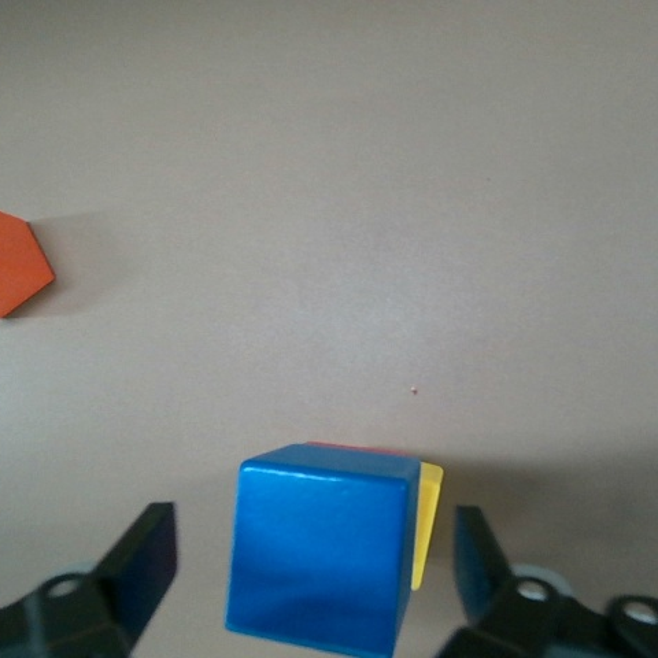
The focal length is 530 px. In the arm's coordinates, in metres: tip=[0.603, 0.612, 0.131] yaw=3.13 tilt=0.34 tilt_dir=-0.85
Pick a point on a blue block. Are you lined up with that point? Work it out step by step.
Blue block: at (321, 555)
Where the gripper would land: (320, 524)
Error right in the image: about 0.002 m
Error up in the image: about -0.007 m
Image right, in the arm's axes = (cos(yaw), sin(yaw)) = (cos(3.13), sin(3.13)) = (-1.000, 0.012)
Image up, in the arm's axes = (-sin(yaw), cos(yaw)) = (-0.012, -1.000)
Move = error right * image right + error up * image up = 0.002 * (-1.000, 0.012) + (-0.007) * (-0.012, -1.000) = (-0.002, 0.007) m
Goal = tip + move = (0.603, 0.612) + (-0.002, 0.007) = (0.601, 0.619) m
Length of the move = sqrt((-0.002)^2 + 0.007^2) = 0.007 m
Lined up (within 0.02 m)? 0.007 < 0.02, so yes
